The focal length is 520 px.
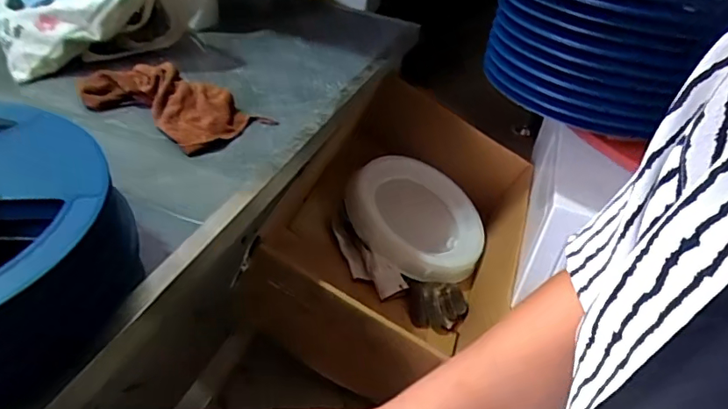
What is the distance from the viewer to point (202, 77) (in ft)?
2.931

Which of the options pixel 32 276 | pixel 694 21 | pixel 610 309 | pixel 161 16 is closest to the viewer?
pixel 610 309

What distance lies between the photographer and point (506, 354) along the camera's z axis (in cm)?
33.7

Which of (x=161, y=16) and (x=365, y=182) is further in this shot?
(x=365, y=182)

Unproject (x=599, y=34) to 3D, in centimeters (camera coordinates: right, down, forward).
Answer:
(27.5, -19.8, 61.1)

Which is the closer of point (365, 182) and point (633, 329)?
point (633, 329)

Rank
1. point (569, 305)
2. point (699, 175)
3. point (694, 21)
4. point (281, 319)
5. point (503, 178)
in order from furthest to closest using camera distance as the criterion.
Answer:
1. point (503, 178)
2. point (281, 319)
3. point (694, 21)
4. point (569, 305)
5. point (699, 175)

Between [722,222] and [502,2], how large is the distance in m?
0.625

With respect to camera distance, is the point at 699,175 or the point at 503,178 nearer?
the point at 699,175

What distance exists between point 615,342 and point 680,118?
112mm

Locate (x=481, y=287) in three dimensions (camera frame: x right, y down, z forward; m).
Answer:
(0.256, 0.180, 1.135)

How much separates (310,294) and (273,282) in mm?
63

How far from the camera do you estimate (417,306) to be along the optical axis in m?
1.031

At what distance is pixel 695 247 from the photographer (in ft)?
0.696

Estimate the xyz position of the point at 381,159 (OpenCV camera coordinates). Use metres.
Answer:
(0.040, -0.105, 1.211)

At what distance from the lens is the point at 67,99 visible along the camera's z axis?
2.733ft

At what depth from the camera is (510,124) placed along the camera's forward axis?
1.694 meters

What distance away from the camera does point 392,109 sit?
3.749ft

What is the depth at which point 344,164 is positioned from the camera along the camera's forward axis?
1176 millimetres

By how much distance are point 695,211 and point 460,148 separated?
3.397 feet

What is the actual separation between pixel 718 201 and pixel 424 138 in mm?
1025

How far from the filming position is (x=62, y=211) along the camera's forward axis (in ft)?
1.423

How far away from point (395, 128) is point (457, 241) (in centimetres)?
29.0
